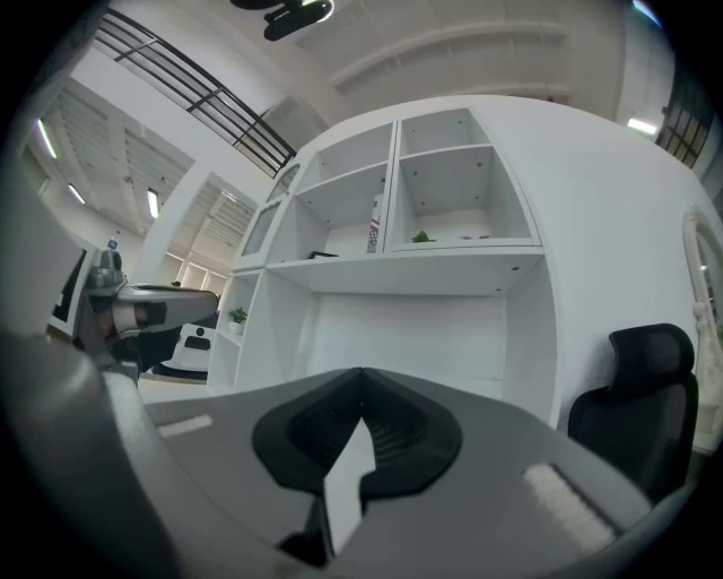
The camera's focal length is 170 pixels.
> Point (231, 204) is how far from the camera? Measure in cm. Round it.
About 201 centimetres.
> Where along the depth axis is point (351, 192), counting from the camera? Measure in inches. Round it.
About 22 inches.
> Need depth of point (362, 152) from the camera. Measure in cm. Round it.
About 66 centimetres.
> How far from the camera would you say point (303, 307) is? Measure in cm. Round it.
About 66 centimetres.
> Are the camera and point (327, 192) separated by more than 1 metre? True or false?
False.
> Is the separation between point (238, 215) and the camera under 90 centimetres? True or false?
False.
